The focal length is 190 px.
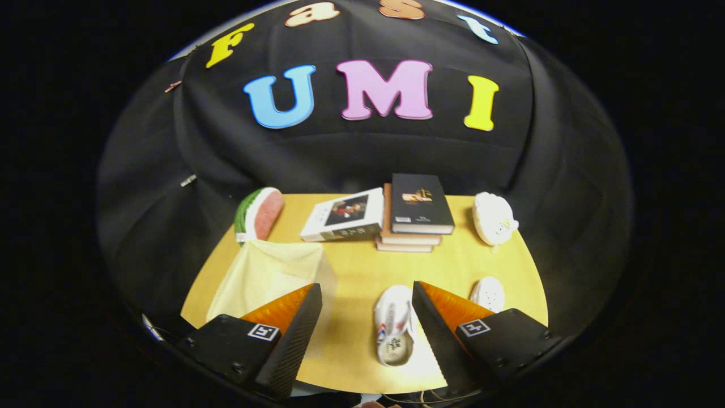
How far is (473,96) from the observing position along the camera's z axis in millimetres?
550

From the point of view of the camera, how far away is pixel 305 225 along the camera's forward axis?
23.42 inches

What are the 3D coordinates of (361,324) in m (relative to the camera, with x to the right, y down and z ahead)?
(-0.017, 0.305, 0.359)

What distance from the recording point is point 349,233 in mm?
516

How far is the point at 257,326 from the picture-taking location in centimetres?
6.3

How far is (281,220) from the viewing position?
686mm

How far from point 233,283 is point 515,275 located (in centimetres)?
73.8

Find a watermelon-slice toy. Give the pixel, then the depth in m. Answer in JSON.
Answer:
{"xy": [259, 214], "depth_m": 0.550}

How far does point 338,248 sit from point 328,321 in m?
0.261

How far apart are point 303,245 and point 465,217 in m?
0.579

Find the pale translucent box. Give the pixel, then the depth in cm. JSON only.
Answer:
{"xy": [271, 275], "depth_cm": 39.7}

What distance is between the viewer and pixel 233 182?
83.8 cm

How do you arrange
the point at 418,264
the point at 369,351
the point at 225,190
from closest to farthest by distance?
the point at 369,351
the point at 418,264
the point at 225,190

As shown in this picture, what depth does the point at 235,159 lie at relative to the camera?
0.745 metres

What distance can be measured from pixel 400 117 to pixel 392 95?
0.373 ft

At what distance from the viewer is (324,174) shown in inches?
33.12

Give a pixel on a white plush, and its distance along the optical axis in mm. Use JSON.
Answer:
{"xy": [494, 218], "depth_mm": 480}

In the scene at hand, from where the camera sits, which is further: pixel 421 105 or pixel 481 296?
pixel 421 105

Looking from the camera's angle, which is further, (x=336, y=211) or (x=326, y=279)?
(x=336, y=211)

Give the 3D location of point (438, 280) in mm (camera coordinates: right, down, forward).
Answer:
(190, 213, 445)
